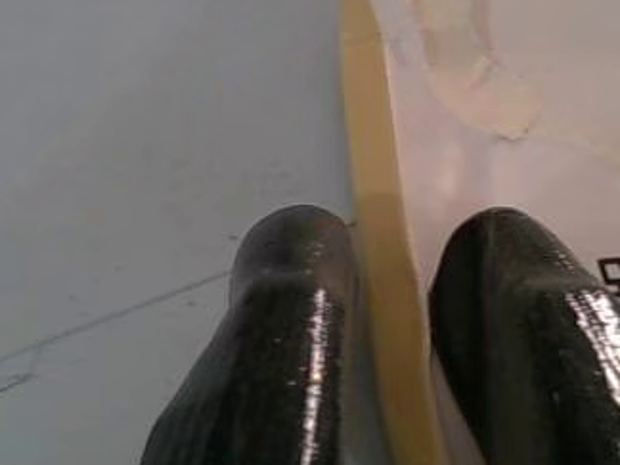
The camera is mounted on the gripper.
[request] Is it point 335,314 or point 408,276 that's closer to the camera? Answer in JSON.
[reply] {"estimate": "point 335,314"}
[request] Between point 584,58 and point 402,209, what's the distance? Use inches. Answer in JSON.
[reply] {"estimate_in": 1.8}
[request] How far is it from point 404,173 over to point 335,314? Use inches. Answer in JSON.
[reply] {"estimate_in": 1.7}
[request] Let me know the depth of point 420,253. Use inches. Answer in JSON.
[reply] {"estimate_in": 4.0}
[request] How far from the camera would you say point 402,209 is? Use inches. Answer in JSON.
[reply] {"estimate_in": 4.2}
